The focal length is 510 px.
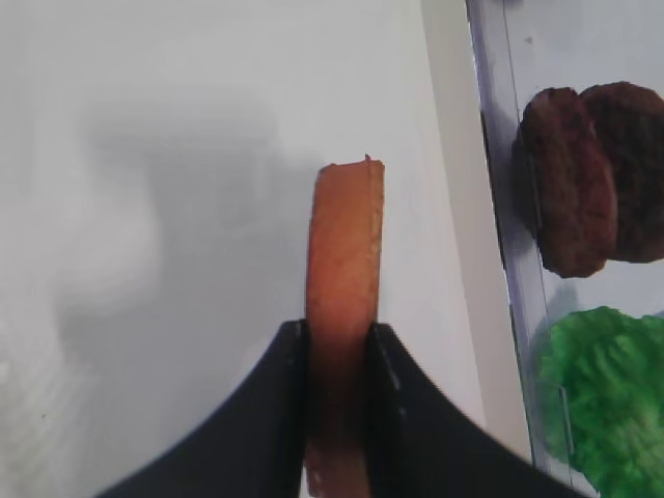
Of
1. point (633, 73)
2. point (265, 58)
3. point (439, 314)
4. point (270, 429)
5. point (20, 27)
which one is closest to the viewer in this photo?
point (270, 429)

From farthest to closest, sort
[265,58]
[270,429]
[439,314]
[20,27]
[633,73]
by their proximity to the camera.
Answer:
[633,73]
[439,314]
[265,58]
[20,27]
[270,429]

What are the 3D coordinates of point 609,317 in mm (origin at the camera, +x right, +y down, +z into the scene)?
(149, 50, 276)

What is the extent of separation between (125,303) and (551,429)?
24.2 cm

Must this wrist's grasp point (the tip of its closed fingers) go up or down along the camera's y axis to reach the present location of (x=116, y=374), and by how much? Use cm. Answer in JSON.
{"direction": "down", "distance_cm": 3.3}

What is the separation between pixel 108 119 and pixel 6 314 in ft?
0.28

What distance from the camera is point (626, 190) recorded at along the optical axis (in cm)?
24.2

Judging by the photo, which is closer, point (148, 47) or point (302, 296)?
point (148, 47)

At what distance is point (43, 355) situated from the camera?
0.20 metres

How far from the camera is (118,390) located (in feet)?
0.69

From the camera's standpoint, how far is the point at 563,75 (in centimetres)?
30.2

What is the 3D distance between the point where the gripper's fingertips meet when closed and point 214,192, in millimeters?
125

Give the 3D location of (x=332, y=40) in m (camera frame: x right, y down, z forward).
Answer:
(0.000, -0.089, 0.245)

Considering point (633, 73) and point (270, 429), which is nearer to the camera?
point (270, 429)

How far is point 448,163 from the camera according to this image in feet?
0.88

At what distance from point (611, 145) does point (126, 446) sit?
254 mm

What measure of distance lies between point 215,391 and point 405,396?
163mm

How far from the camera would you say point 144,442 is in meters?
0.22

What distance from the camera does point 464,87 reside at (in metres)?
0.27

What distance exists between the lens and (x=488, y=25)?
0.924 ft

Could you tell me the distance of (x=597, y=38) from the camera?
0.31 m

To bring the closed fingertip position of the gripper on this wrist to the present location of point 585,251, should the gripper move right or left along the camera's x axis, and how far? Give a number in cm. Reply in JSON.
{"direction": "right", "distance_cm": 11.0}

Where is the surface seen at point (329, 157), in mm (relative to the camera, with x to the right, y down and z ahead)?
(-2, -33, 246)

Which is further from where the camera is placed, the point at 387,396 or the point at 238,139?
the point at 238,139

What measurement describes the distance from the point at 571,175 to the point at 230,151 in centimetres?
14.9

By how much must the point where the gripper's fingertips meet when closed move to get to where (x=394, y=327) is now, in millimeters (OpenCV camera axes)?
(31, 24, 140)

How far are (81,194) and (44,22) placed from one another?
6.8 centimetres
